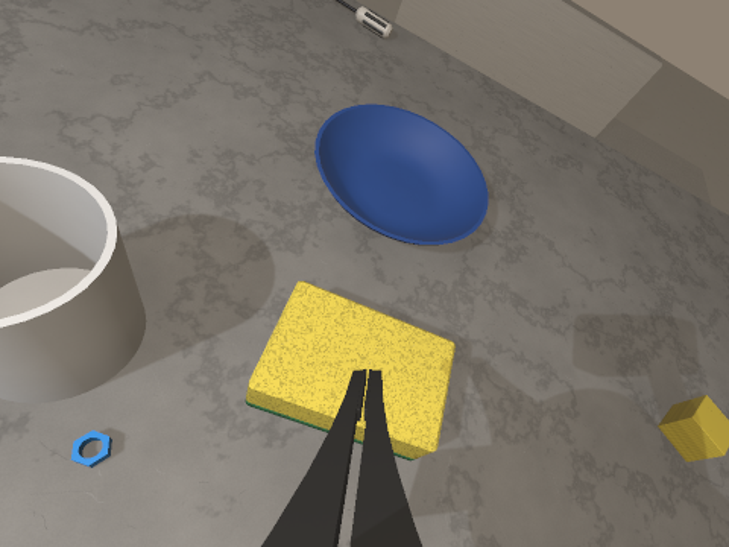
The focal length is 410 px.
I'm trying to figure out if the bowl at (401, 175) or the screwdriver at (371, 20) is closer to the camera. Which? the bowl
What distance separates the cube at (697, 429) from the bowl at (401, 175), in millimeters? 291 mm
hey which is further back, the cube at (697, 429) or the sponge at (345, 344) the cube
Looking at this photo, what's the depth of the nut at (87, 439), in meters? 0.199 m
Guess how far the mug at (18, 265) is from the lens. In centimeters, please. 22.2 cm
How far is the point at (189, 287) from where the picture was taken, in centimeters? 25.3 cm
